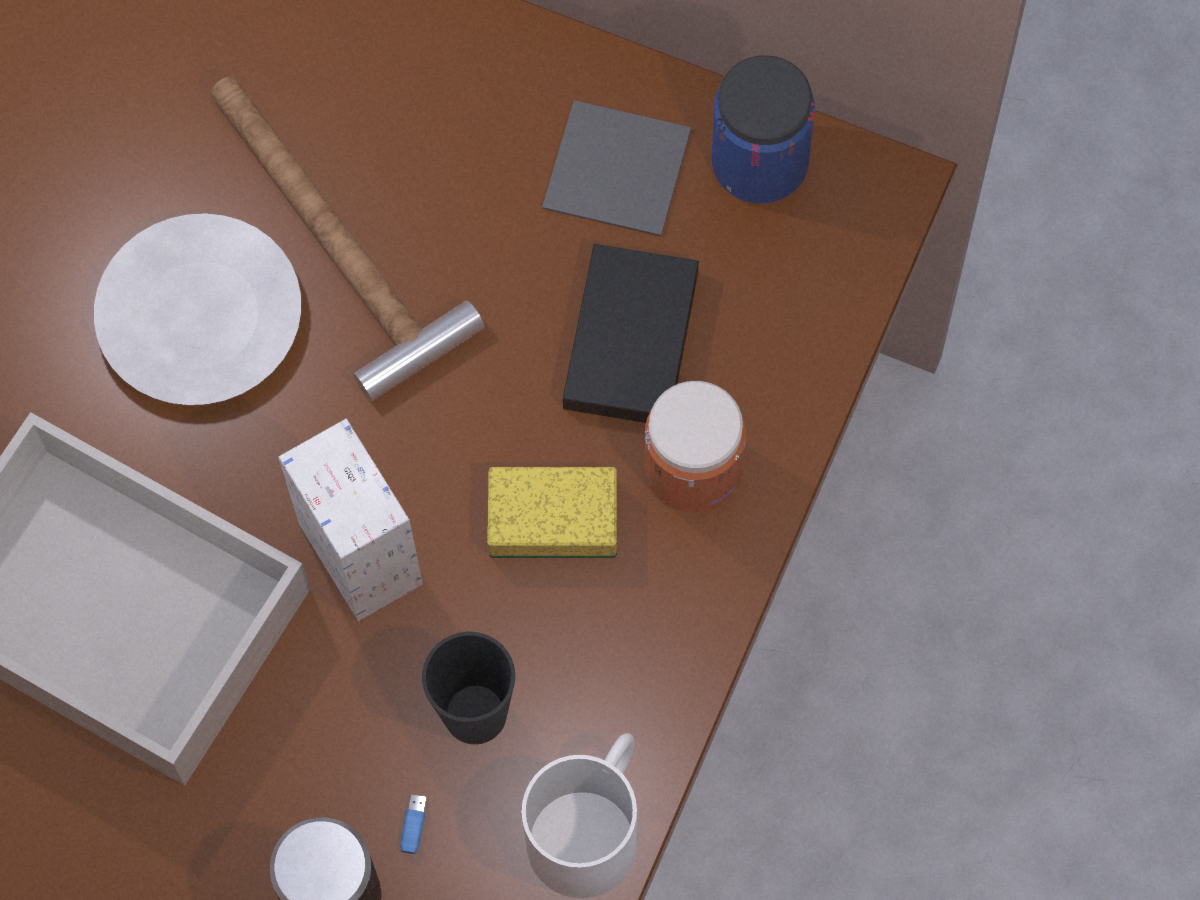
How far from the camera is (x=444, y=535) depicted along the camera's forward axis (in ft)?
8.203

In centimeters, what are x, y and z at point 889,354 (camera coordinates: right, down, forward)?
(29.5, -9.7, 321.1)

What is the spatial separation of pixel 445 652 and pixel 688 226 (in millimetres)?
442

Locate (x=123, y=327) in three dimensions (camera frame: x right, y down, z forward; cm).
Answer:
(-38.6, -9.9, 255.4)

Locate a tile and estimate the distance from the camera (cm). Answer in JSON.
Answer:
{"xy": [617, 168], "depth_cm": 260.6}

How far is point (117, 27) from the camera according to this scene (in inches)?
104.81

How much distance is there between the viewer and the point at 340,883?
229.1 centimetres

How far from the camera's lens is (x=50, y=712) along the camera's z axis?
8.049 ft

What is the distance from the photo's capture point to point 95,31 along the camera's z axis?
8.731 feet

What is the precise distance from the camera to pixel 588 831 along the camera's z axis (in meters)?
2.411

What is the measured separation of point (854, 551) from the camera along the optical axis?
3.144 meters

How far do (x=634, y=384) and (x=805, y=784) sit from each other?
68.4cm

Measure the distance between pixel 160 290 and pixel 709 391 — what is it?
0.473 meters

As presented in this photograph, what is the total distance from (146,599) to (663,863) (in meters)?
0.749

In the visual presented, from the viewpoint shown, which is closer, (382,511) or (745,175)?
(382,511)

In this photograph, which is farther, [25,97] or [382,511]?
[25,97]

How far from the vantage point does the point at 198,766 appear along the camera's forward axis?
7.994 feet

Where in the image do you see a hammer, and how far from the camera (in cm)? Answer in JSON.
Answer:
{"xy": [349, 256], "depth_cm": 255.8}
